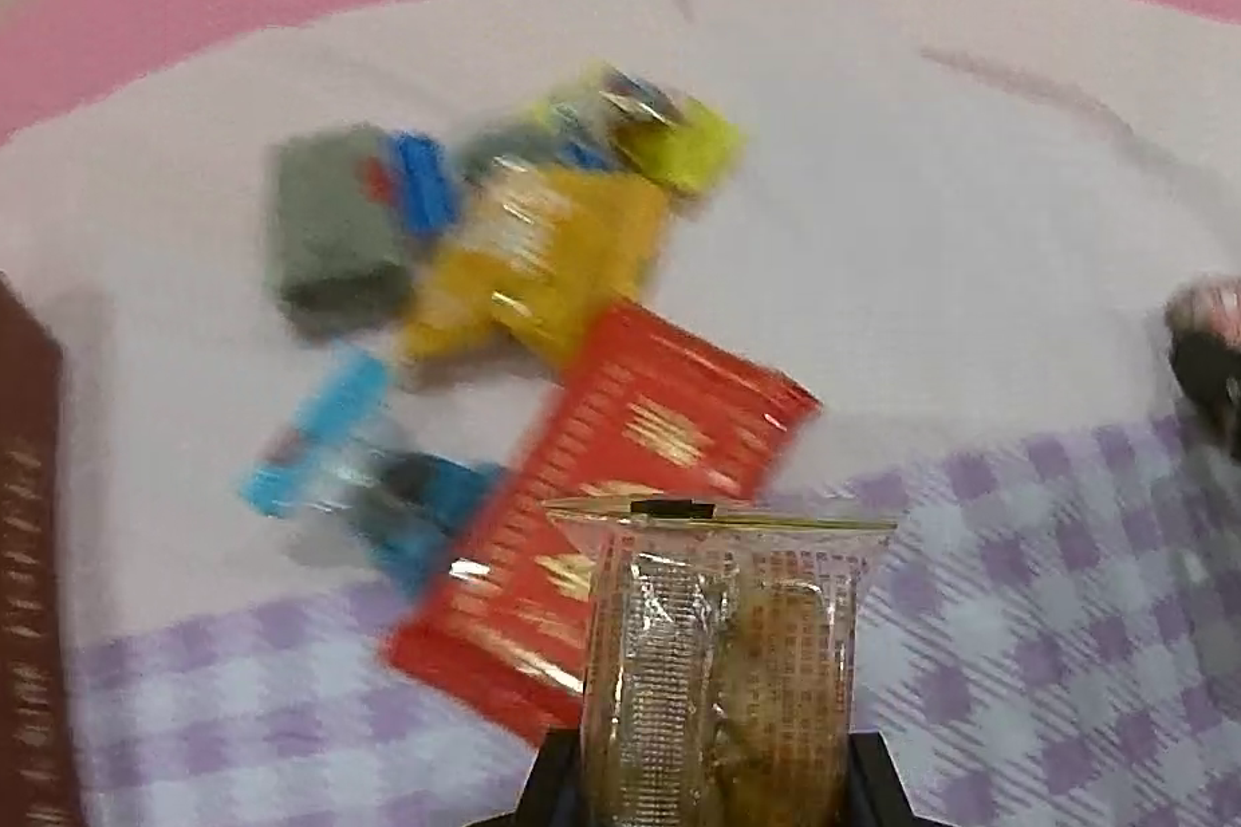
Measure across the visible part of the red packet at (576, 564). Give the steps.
Actual size ≈ 10.4 cm
Endpoints: (480, 712), (716, 349)
Size in pixels = √((716 - 480)² + (712 - 349)²) = 433 px
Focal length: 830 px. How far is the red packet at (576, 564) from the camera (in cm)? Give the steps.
Depth = focal length × actual size / size in pixels = 830 × 10.4 / 433 = 19.9 cm
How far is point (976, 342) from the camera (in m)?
0.228
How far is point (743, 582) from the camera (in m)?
0.115
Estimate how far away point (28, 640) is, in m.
0.160
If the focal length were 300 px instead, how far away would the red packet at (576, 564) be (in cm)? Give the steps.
Depth = focal length × actual size / size in pixels = 300 × 10.4 / 433 = 7.2 cm
